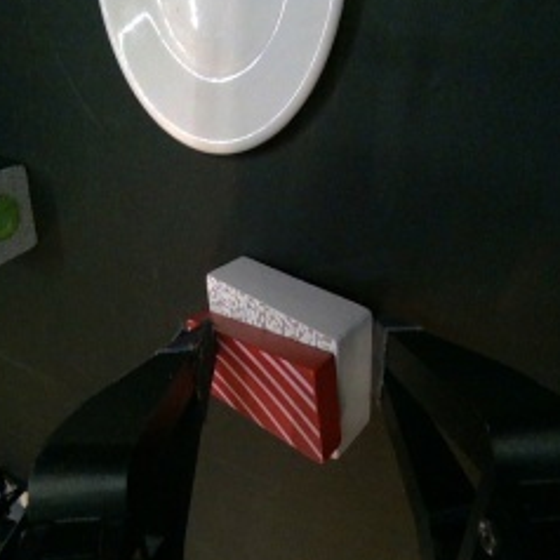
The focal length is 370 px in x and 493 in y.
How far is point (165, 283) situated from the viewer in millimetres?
172

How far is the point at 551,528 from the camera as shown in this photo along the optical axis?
67mm

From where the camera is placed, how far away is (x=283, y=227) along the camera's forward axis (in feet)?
0.466

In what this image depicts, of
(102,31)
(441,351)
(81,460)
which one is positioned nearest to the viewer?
(81,460)

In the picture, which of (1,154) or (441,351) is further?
(1,154)

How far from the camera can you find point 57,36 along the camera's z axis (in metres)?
0.155

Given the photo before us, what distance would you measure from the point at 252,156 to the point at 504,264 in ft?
0.294

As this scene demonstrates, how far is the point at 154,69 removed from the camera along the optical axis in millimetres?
134

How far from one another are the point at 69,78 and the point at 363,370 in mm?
155

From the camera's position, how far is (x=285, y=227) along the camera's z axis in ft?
0.465

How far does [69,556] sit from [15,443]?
0.884 ft

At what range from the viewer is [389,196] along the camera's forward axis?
0.410 feet

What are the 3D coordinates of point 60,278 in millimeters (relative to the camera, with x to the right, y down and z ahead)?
(-121, 0, 199)

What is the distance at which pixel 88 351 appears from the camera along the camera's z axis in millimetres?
208

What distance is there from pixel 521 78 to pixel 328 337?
0.078 meters

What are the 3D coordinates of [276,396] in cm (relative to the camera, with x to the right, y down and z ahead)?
(-0.1, 3.0, 12.7)

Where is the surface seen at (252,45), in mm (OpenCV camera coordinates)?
(-9, -58, 123)

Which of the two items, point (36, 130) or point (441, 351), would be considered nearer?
point (441, 351)

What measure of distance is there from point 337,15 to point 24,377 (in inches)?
9.95

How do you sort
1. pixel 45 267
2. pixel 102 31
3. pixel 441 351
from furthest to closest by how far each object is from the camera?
pixel 45 267 > pixel 102 31 > pixel 441 351

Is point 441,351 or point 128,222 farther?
point 128,222

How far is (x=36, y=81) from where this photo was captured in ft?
0.544

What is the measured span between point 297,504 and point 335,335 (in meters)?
0.093
